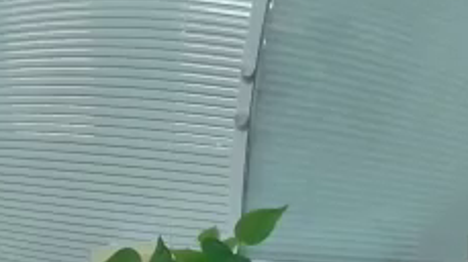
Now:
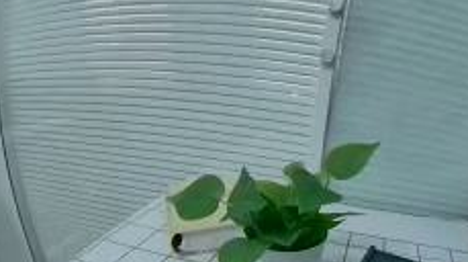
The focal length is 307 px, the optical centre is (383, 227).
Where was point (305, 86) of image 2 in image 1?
[224, 140]
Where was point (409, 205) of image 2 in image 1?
[331, 255]
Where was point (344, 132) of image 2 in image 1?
[260, 189]
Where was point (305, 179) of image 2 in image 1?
[216, 247]
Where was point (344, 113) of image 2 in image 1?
[259, 171]
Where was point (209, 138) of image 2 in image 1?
[129, 197]
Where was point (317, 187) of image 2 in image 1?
[228, 254]
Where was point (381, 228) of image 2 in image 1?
out of view
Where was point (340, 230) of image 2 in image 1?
out of view
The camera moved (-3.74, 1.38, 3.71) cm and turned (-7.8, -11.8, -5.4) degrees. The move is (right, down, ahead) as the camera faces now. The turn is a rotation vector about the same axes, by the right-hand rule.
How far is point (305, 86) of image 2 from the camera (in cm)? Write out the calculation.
Same point in image 1: (224, 140)
Lens distortion: too large to triangulate
Depth ≈ 64.3 cm
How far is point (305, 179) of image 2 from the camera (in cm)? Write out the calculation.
Same point in image 1: (216, 247)
Lens distortion: too large to triangulate
Depth ≈ 32.8 cm
